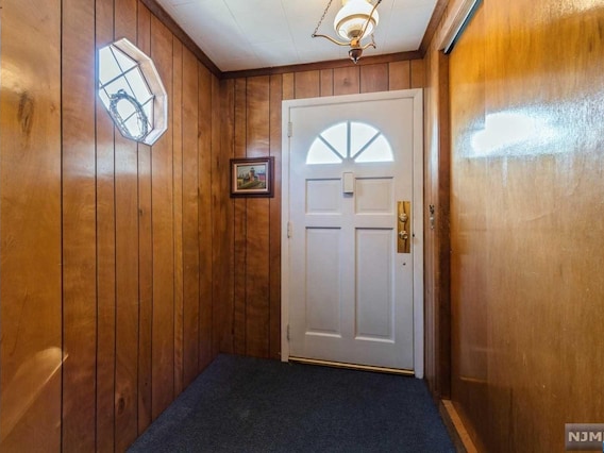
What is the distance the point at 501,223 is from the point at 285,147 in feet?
4.96

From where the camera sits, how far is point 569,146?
73cm

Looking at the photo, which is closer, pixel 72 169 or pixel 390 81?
pixel 72 169

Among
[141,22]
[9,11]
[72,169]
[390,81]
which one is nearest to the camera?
[9,11]

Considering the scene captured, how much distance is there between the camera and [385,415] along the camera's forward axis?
5.39 ft

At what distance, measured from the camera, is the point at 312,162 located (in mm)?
2157

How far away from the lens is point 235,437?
1438 millimetres

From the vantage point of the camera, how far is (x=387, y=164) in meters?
2.05

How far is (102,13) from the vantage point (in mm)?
1154

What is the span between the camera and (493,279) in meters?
1.14

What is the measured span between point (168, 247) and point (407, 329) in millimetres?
1696

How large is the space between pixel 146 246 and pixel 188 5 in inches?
50.8

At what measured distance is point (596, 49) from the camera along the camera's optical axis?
0.66 meters

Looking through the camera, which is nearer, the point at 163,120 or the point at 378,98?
the point at 163,120

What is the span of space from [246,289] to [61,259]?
140cm

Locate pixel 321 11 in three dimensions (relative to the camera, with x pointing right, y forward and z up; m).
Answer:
(0.10, 1.54, 1.17)

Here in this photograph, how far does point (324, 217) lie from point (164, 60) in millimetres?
1418

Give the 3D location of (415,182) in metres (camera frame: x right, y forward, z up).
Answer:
(0.78, 2.01, 0.31)

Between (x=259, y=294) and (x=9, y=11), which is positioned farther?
(x=259, y=294)

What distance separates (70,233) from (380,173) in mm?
1813

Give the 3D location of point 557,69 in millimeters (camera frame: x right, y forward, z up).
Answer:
(667, 776, 411)

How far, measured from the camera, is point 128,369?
132 centimetres

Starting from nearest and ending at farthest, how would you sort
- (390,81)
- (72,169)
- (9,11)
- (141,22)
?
1. (9,11)
2. (72,169)
3. (141,22)
4. (390,81)
